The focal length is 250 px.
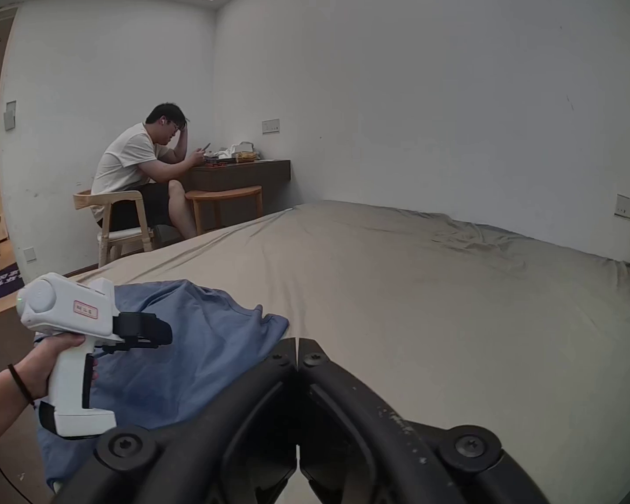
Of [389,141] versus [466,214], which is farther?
[389,141]

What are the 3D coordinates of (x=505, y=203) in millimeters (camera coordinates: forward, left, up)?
(919, -882, 201)

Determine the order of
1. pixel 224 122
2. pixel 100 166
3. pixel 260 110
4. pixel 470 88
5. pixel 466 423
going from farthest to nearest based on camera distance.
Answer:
pixel 224 122 > pixel 260 110 > pixel 100 166 > pixel 470 88 > pixel 466 423

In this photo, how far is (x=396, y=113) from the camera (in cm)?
109.1

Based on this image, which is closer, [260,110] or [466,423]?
[466,423]

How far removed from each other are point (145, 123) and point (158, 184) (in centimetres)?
45.8

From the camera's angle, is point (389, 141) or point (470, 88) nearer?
point (470, 88)

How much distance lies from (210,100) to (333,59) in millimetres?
1331

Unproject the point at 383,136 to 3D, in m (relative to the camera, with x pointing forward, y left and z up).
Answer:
(1.178, -0.364, 0.596)

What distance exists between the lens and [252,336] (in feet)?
1.28

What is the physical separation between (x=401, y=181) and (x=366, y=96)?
49.5 centimetres

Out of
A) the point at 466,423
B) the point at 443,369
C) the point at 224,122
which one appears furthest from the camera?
the point at 224,122

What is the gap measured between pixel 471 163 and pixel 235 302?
1.13 metres

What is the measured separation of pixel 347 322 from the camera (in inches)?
18.38

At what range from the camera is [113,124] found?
1.31 meters

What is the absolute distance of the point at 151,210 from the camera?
1160mm

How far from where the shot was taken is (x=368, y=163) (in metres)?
1.28

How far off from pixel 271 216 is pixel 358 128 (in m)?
0.68

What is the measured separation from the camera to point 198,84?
1.73m

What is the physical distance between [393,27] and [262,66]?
1.00 metres

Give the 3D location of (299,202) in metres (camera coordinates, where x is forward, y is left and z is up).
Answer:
(1.670, 0.104, 0.336)

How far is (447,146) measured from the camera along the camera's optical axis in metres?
1.01

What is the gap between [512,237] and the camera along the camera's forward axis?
0.87 metres
